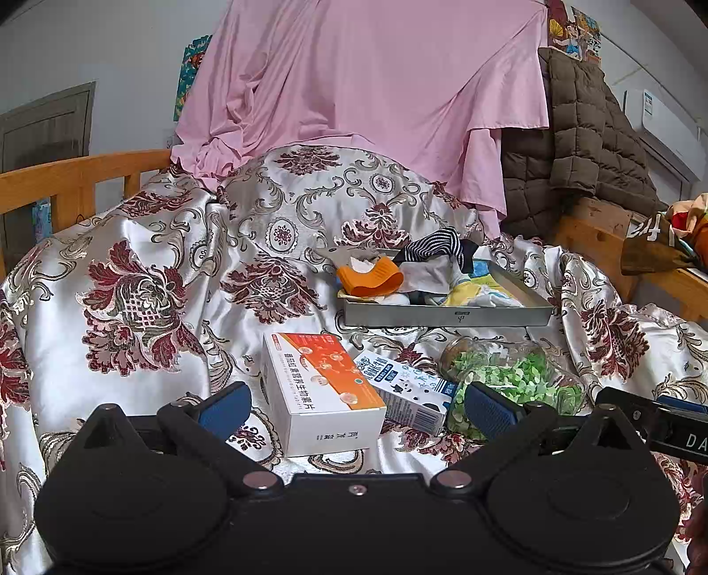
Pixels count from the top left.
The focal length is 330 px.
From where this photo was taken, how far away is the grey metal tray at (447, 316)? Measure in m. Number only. 0.459
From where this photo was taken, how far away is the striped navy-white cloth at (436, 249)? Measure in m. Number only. 0.490
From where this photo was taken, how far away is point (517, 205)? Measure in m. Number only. 0.816
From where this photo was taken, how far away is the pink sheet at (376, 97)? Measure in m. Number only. 0.980
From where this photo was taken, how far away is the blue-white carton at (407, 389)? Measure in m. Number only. 0.308
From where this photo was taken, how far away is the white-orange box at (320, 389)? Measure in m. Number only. 0.244
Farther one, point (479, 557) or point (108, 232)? point (108, 232)
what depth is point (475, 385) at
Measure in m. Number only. 0.132
